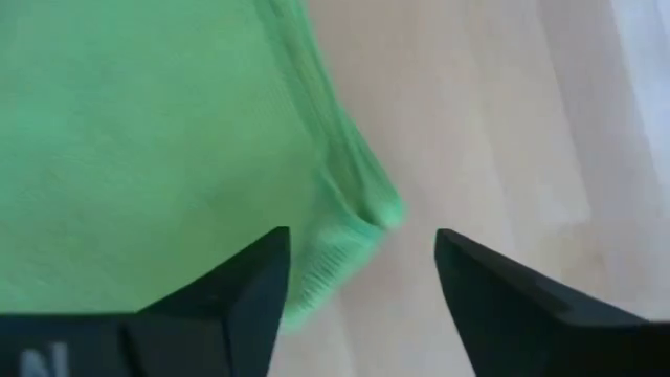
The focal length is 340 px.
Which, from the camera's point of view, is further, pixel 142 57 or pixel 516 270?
pixel 142 57

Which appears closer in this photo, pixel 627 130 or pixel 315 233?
pixel 315 233

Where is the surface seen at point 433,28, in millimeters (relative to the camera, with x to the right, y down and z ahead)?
(50, -80, 171)

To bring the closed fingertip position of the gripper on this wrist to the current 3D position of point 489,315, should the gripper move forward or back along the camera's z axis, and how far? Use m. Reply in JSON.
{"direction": "back", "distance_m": 0.035}

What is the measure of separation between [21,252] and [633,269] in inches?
11.22

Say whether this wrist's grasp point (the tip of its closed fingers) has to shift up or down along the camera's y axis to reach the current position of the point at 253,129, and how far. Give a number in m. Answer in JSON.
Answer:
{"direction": "up", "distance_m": 0.044}

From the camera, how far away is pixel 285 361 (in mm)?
145

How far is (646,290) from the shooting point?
182 mm

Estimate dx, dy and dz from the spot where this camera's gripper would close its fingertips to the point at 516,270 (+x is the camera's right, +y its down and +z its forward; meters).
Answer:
(0.030, 0.000, -0.033)

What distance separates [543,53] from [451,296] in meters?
0.157

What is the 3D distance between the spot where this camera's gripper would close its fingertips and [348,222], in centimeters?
4.4

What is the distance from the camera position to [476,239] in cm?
16.6

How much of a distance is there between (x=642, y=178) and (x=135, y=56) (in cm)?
26.2

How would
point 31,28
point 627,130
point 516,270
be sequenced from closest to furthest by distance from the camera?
point 516,270 < point 31,28 < point 627,130

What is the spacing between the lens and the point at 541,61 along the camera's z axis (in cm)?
18.2

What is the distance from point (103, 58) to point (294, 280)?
0.122m

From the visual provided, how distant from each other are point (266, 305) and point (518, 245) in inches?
5.56

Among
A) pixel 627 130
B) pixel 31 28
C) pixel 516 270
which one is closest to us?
pixel 516 270

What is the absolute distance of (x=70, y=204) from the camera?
0.135 m

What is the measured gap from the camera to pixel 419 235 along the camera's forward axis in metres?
0.161

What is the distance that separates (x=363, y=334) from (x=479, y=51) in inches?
5.91

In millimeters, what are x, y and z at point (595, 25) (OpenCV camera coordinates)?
(146, -91, 190)

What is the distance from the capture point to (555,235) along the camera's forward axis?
174mm

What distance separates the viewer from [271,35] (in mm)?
155

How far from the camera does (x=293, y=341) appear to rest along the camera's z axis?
146 mm

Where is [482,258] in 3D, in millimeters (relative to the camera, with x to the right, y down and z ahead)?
(36, 17, 83)

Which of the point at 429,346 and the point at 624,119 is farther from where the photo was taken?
the point at 624,119
